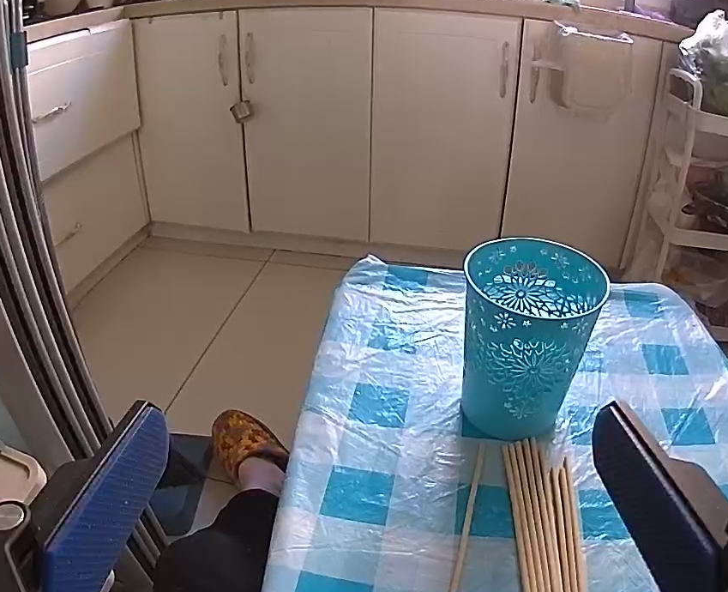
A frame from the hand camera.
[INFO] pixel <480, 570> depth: 362 mm
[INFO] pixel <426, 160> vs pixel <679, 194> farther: pixel <426, 160>
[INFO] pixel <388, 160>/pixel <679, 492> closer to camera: pixel <679, 492>
